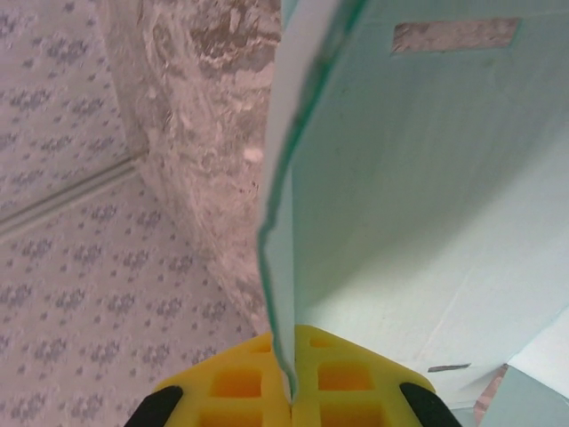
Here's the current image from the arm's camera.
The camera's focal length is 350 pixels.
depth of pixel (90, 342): 60.9 cm
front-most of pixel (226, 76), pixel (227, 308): pixel (226, 76)
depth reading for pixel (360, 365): 7.1 cm
